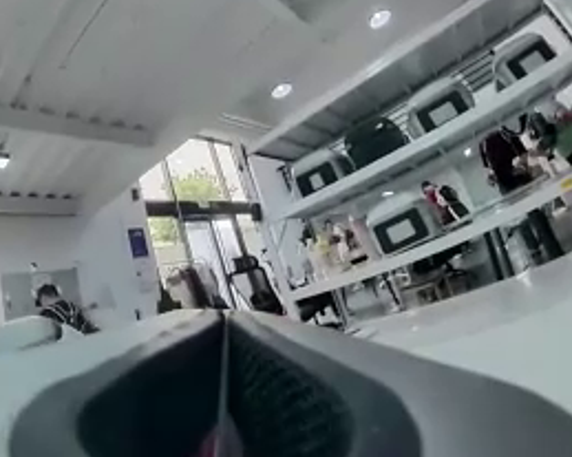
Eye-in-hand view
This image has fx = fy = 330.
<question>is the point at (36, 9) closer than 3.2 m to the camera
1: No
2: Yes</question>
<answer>2</answer>
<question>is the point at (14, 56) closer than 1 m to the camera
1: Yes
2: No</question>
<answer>2</answer>
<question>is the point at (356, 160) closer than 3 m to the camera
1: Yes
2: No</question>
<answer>1</answer>
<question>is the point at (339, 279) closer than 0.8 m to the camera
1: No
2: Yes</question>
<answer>1</answer>
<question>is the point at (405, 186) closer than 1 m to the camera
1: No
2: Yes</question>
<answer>1</answer>
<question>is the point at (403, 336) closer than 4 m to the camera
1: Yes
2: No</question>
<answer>1</answer>
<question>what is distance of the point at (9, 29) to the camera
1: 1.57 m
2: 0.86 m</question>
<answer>1</answer>
